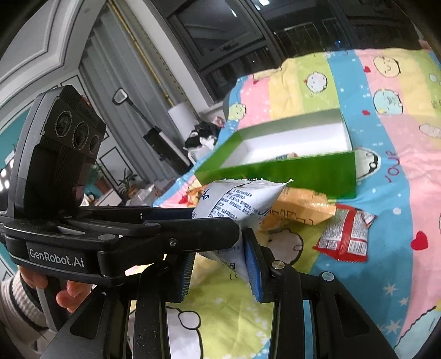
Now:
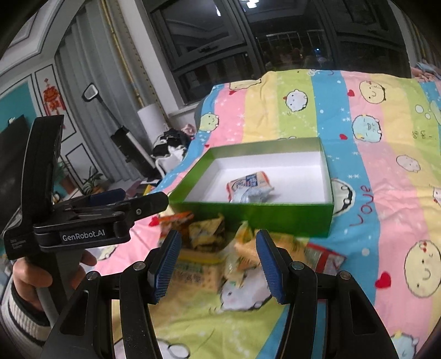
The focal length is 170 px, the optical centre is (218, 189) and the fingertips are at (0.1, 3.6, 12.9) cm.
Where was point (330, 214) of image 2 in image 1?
[353, 165]
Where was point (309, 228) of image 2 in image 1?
[335, 187]
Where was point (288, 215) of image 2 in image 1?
[312, 171]
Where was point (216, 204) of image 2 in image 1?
[241, 166]
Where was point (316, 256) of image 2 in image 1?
[343, 214]
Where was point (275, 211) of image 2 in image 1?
[299, 167]
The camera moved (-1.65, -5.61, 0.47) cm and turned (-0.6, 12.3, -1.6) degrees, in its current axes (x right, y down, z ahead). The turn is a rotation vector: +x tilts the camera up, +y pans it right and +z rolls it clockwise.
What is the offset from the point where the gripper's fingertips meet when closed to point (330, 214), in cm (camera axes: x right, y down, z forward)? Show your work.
In image 1: (353, 165)
Lens distortion: too large to triangulate
Estimated depth ≈ 17.4 cm
Right of the camera ≈ 13.6 cm
Down from the camera ≈ 3.1 cm
Offset = (right, down, depth) - fingertips = (13.6, 3.1, 17.4) - (0.1, 3.6, 12.9) = (13.5, -0.5, 4.5) cm
Between the fingers? no
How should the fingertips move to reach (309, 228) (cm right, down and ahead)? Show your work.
In image 1: (335, 187)
Lens distortion: too large to triangulate
Estimated depth ≈ 20.3 cm
Right of the camera ≈ 12.3 cm
Down from the camera ≈ 5.3 cm
Offset = (right, down, depth) - fingertips = (12.3, 5.3, 20.3) - (0.1, 3.6, 12.9) = (12.2, 1.7, 7.4) cm
Between the fingers? no
